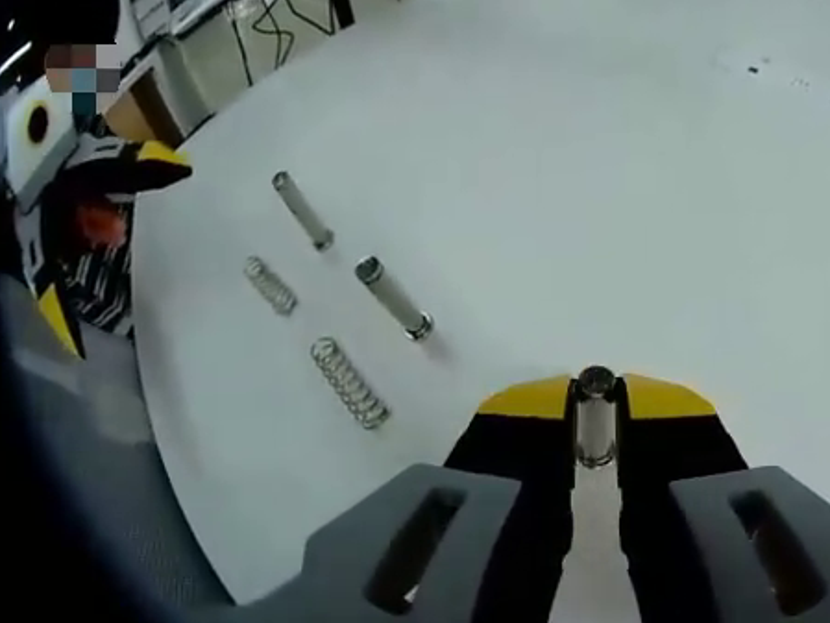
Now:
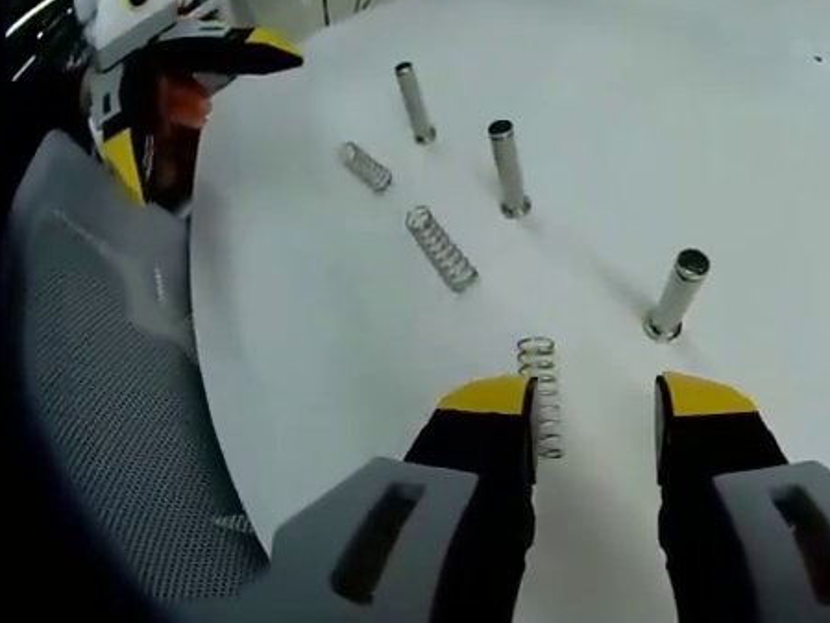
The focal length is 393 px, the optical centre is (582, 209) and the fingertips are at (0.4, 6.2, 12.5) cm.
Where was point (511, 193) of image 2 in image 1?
[408, 318]
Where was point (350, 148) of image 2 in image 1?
[255, 264]
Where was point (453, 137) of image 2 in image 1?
[357, 232]
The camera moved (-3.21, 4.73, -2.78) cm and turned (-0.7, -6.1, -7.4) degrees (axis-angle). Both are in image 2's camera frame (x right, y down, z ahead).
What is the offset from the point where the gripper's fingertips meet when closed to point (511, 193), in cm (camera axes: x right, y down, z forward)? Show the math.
Same point in image 1: (408, 318)
Lens distortion: too large to triangulate
Estimated depth ≈ 19.9 cm
Right of the camera = (x − centre x) × depth / focal length = (511 − 582) × 19.9 / 393 = -3.6 cm
Down from the camera = (y − centre y) × depth / focal length = (193 − 209) × 19.9 / 393 = -0.8 cm
From the fingertips = (right, down, depth) − fingertips = (-3.6, -0.8, 19.9) − (0.4, 6.2, 12.5) = (-4.0, -7.0, 7.4) cm
Between the fingers? no
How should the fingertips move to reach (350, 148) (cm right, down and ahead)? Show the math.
Same point in image 1: (255, 264)
Lens distortion: too large to triangulate
Estimated depth ≈ 24.0 cm
Right of the camera ≈ -16.4 cm
Down from the camera ≈ -4.2 cm
From the fingertips = (right, down, depth) − fingertips = (-16.4, -4.2, 24.0) − (0.4, 6.2, 12.5) = (-16.8, -10.4, 11.5) cm
Between the fingers? no
